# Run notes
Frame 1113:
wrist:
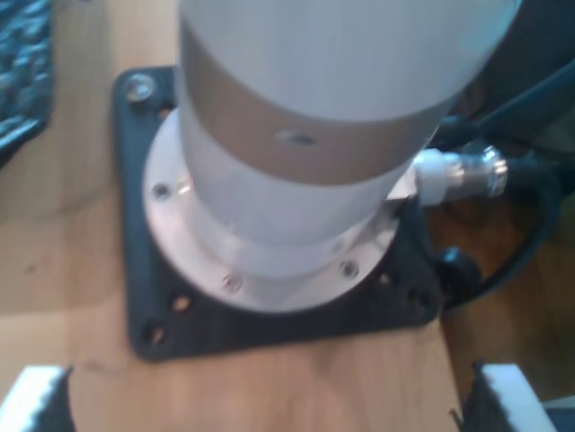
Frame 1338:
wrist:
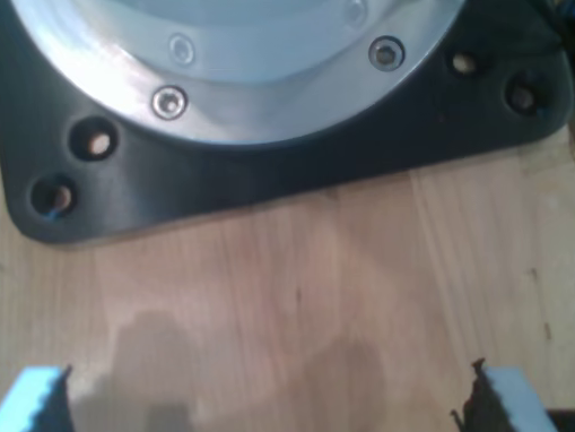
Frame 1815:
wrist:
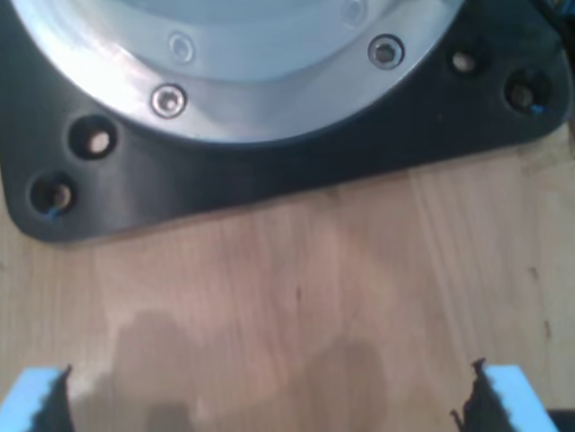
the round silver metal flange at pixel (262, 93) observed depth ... 6 in
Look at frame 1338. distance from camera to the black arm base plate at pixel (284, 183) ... 7 in
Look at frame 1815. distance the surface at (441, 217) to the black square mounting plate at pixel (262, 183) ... 2 in
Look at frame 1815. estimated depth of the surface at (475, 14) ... 6 in
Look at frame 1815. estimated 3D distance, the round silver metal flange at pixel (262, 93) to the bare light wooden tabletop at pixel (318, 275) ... 2 in
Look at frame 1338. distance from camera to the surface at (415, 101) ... 6 in
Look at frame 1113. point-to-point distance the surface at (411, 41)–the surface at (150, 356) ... 8 in
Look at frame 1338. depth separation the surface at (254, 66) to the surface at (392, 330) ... 2 in
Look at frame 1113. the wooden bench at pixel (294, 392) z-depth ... 12 in
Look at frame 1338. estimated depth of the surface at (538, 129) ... 7 in
